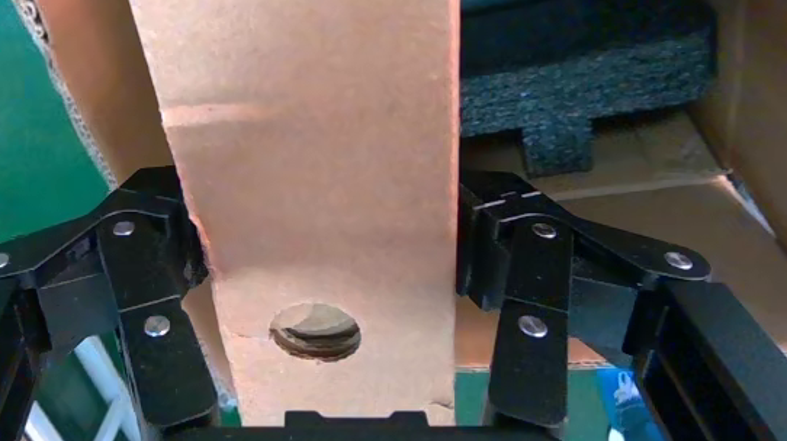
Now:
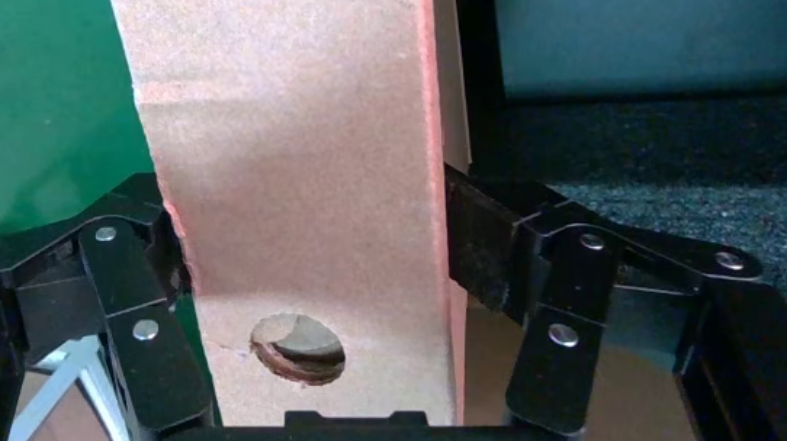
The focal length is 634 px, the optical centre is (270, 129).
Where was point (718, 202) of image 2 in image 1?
[516, 84]
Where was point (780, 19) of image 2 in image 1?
out of view
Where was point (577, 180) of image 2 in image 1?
hidden
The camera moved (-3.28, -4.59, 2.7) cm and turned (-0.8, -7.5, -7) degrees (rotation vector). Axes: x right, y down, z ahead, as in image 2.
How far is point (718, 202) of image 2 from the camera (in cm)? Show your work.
Match in image 1: (516, 84)
Lens distortion: small
Without the rotation = (516, 84) rotated by (0.8, 7.5, 7) degrees = (622, 110)
Disparity in x = 622 − 718 = -96 px
Pixels from centre = 622 − 270 = 352 px
Depth = (focal length × move right − pixels from centre × move ahead) ÷ disparity = (634 × (-3.28) − 352 × 2.7) ÷ (-96) = (-2079.52 − 950.4) ÷ (-96) = -3029.92 ÷ (-96) = 31.6 cm
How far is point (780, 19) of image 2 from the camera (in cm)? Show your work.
Match in image 1: out of view, so can't triangulate
Estimated depth ≈ 34.5 cm
